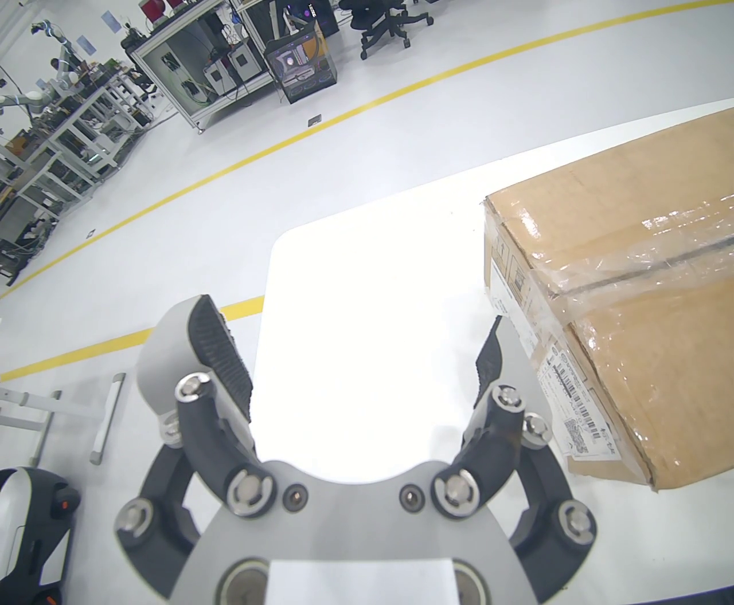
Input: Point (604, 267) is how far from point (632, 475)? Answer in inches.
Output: 5.5
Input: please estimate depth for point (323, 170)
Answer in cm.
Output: 173.8
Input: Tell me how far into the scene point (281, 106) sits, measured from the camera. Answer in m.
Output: 2.446
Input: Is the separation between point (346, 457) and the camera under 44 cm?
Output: yes
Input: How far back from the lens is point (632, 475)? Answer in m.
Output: 0.157
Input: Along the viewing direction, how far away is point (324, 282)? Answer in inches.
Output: 19.6
